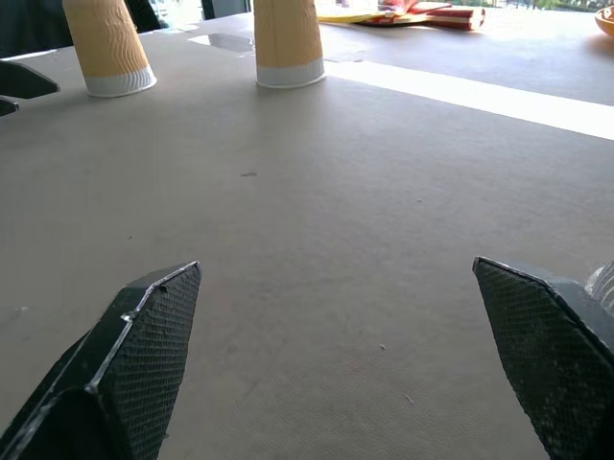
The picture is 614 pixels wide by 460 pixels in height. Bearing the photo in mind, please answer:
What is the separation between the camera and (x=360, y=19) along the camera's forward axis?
570 mm

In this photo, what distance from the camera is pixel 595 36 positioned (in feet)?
1.422

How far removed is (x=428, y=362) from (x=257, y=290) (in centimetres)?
7.7

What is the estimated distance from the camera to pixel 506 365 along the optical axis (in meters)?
0.088

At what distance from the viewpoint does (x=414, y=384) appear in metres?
0.128

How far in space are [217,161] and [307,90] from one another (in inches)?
5.79

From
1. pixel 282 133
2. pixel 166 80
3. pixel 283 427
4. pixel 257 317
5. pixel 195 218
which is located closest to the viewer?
pixel 283 427

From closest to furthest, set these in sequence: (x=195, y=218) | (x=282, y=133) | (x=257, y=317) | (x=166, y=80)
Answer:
(x=257, y=317), (x=195, y=218), (x=282, y=133), (x=166, y=80)

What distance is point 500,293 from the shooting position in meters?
0.090

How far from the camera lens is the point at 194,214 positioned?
218mm

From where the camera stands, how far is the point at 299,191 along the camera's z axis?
8.95 inches

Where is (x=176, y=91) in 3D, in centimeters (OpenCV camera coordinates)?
(-13.7, -15.1, 40.4)

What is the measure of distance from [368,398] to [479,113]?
250 millimetres

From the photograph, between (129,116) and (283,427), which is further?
(129,116)

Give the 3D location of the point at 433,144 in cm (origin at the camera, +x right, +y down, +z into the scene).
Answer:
(8.8, -6.0, 25.9)

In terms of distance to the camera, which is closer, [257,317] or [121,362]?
[121,362]

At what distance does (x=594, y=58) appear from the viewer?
37.3 cm

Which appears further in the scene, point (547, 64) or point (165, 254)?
point (547, 64)

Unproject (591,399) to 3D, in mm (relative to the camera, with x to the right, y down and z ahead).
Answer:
(47, 27, 61)

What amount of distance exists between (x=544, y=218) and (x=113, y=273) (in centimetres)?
21.4

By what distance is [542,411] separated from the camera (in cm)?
7.3

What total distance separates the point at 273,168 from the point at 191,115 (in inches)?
5.40

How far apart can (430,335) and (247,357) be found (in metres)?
0.069
